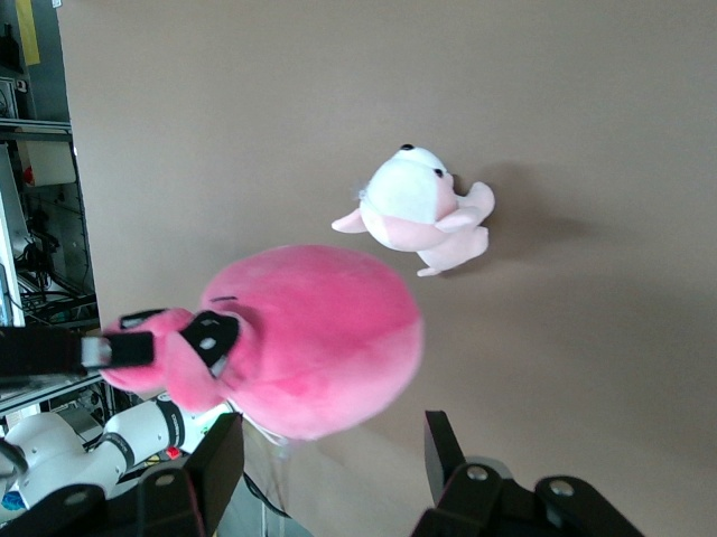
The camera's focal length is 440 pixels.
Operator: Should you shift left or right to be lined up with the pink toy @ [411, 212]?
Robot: right
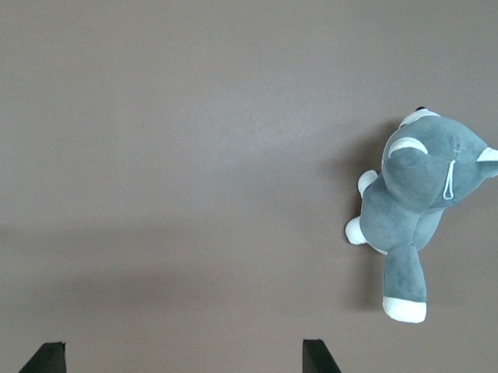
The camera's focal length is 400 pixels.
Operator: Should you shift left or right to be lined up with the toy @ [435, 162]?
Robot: right
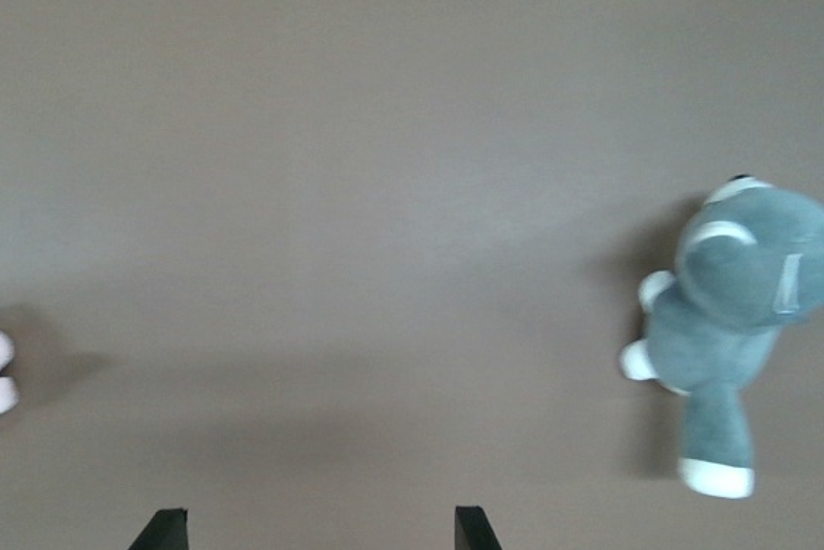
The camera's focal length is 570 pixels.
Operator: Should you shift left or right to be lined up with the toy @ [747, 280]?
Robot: right
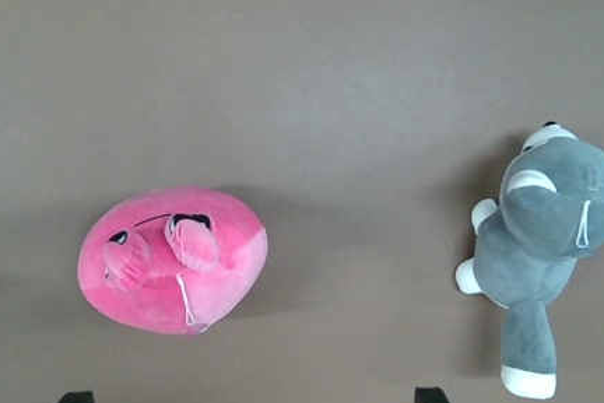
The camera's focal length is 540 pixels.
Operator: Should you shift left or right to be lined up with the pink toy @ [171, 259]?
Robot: left
